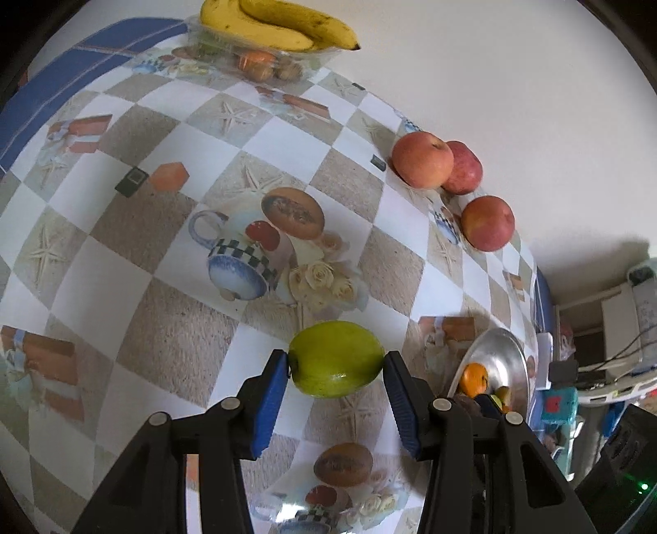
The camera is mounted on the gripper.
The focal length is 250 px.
Question: For this image, is the camera closer to the spot at (x=328, y=259) or not, when compared with the spot at (x=192, y=288)? Yes or no?
Answer: No.

Question: Depth of the spot at (x=301, y=98) minus depth of the spot at (x=256, y=446)?
Answer: It's 6.3 inches deeper.

Question: Which lies at the greater depth: the spot at (x=284, y=275) or the spot at (x=338, y=335)?
Answer: My answer is the spot at (x=284, y=275).

Question: Report the depth value at the spot at (x=184, y=291).
Answer: That's 5.4 inches.

Question: Can you measure the spot at (x=301, y=98) to the spot at (x=338, y=335)?
Answer: My estimate is 10.4 inches.

